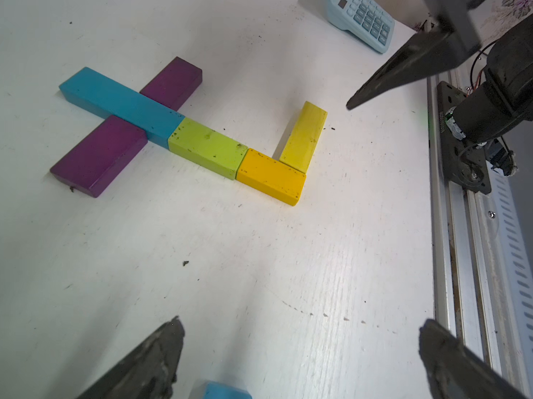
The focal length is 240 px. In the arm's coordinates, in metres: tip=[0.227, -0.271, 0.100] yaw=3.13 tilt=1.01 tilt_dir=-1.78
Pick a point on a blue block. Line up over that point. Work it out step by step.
Blue block: pixel (89, 89)
Spot straight below the gripper: (260, 336)
Gap right in the picture: about -0.158 m
Gap up in the picture: about 0.166 m
Picture right, in the arm's axes = (cos(yaw), sin(yaw)) = (cos(3.13), sin(3.13)) = (-1.000, 0.012)
Picture up, in the arm's axes = (-sin(yaw), cos(yaw)) = (-0.012, -1.000)
Move = gap right * picture right + gap up * picture up = -0.158 * (-1.000, 0.012) + 0.166 * (-0.012, -1.000) = (0.156, -0.168) m
New position = tip + move = (0.227, -0.271) + (0.156, -0.168) = (0.383, -0.439) m
Length of the move = sqrt(0.156^2 + (-0.168)^2) = 0.229 m
Already lined up (within 0.02 m)? 0.229 >= 0.02, so no
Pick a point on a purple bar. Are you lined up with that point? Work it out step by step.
Purple bar: pixel (178, 80)
Spot straight below the gripper: (260, 336)
Gap right in the picture: about -0.098 m
Gap up in the picture: about 0.202 m
Picture right, in the arm's axes = (cos(yaw), sin(yaw)) = (cos(3.13), sin(3.13)) = (-1.000, 0.012)
Picture up, in the arm's axes = (-sin(yaw), cos(yaw)) = (-0.012, -1.000)
Move = gap right * picture right + gap up * picture up = -0.098 * (-1.000, 0.012) + 0.202 * (-0.012, -1.000) = (0.096, -0.203) m
New position = tip + move = (0.227, -0.271) + (0.096, -0.203) = (0.323, -0.474) m
Length of the move = sqrt(0.096^2 + (-0.203)^2) = 0.225 m
Lined up (within 0.02 m)? 0.225 >= 0.02, so no
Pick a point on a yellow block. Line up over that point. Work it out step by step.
Yellow block: pixel (264, 173)
Spot straight below the gripper: (260, 336)
Gap right in the picture: about -0.008 m
Gap up in the picture: about 0.119 m
Picture right, in the arm's axes = (cos(yaw), sin(yaw)) = (cos(3.13), sin(3.13)) = (-1.000, 0.012)
Picture up, in the arm's axes = (-sin(yaw), cos(yaw)) = (-0.012, -1.000)
Move = gap right * picture right + gap up * picture up = -0.008 * (-1.000, 0.012) + 0.119 * (-0.012, -1.000) = (0.007, -0.119) m
New position = tip + move = (0.227, -0.271) + (0.007, -0.119) = (0.234, -0.390) m
Length of the move = sqrt(0.007^2 + (-0.119)^2) = 0.119 m
Already lined up (within 0.02 m)? 0.119 >= 0.02, so no
